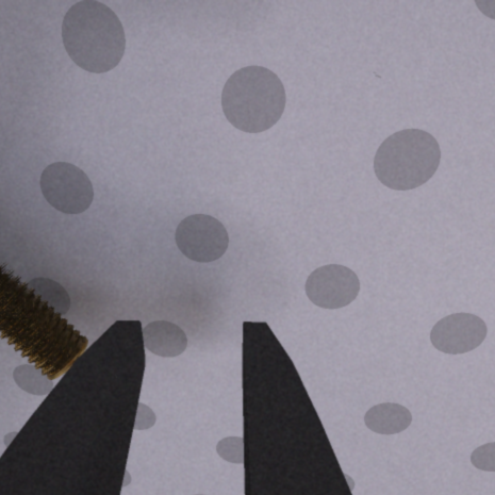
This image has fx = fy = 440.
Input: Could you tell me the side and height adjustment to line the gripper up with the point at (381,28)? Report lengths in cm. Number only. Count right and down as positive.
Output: (4.1, -7.3)
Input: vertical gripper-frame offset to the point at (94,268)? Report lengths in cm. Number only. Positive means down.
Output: -0.9
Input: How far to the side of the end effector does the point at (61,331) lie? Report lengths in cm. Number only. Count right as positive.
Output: -3.8
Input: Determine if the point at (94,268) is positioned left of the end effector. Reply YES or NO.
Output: YES
